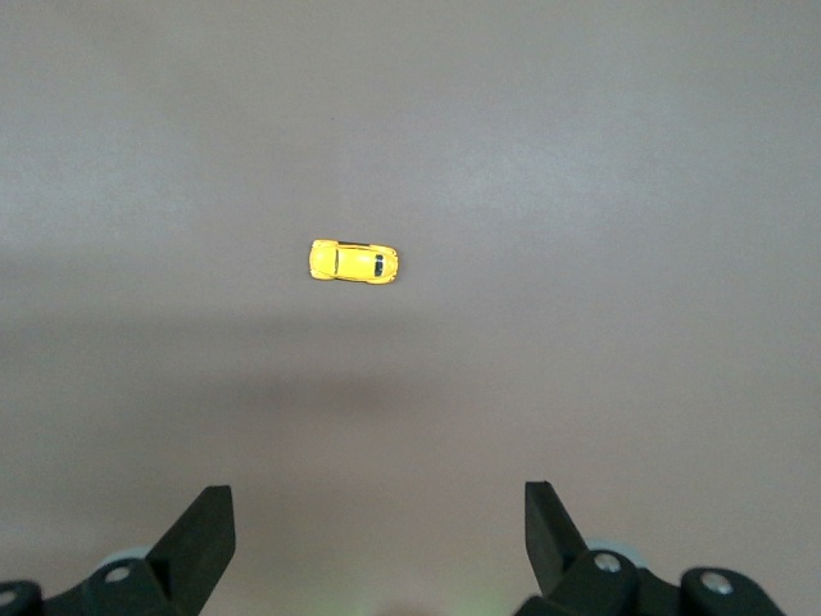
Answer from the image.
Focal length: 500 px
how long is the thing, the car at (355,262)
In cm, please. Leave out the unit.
10.9

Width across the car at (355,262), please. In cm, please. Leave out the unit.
4.3

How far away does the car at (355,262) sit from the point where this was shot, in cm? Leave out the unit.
59.1

